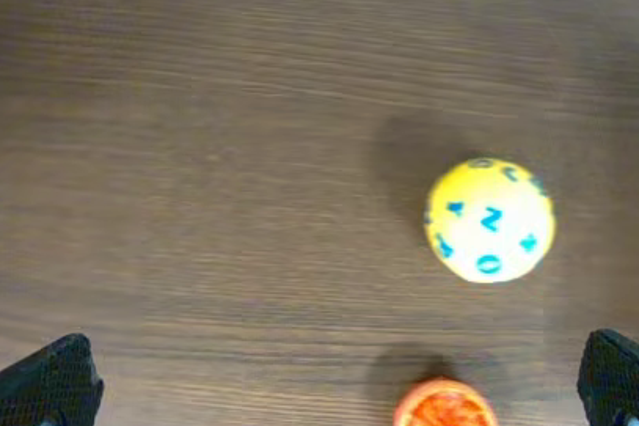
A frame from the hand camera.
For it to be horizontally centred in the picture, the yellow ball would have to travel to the left.
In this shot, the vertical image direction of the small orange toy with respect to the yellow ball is down.
